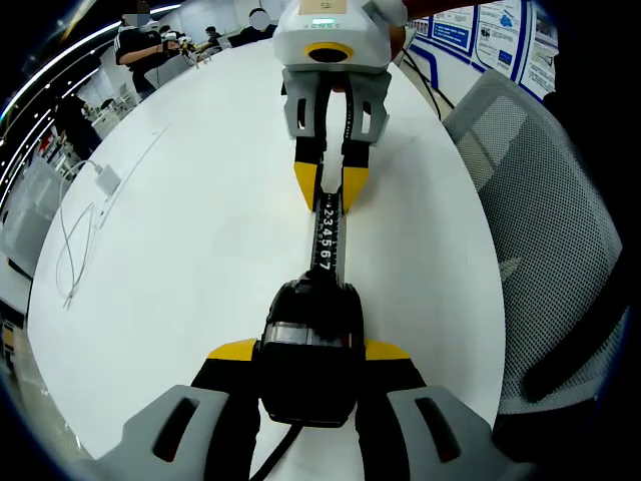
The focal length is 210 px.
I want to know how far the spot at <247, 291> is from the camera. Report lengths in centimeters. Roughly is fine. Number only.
17
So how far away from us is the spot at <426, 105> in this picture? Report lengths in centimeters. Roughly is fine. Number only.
31
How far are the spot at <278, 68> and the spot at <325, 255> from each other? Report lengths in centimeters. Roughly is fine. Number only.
61
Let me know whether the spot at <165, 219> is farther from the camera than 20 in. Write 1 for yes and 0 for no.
0
